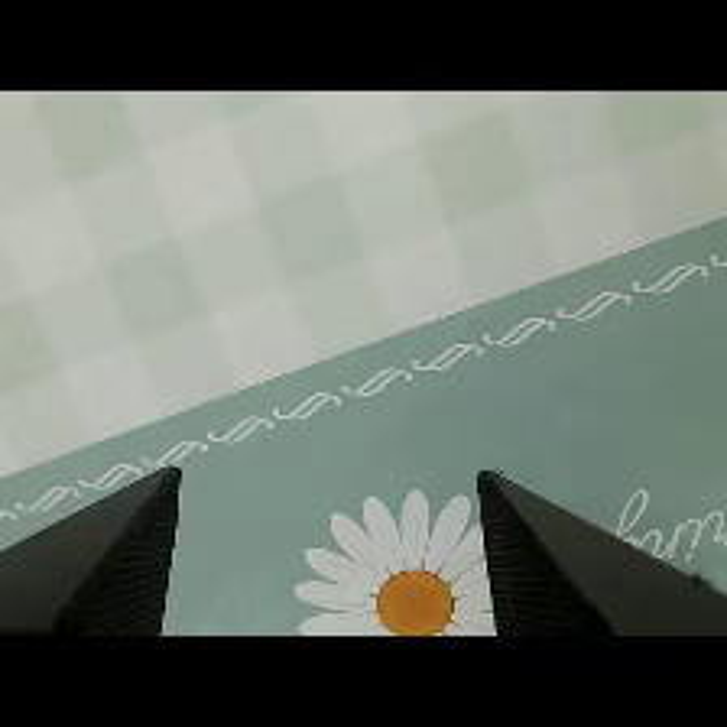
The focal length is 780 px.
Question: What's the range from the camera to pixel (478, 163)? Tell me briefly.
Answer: The camera is 13.3 in from pixel (478, 163).

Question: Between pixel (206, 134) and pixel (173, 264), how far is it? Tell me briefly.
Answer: It comes to 2.3 in.

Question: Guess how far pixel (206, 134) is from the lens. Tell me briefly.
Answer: That's 13.4 in.

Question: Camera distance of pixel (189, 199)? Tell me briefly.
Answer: I'd estimate 13.7 in.

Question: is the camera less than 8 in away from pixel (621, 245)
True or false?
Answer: false

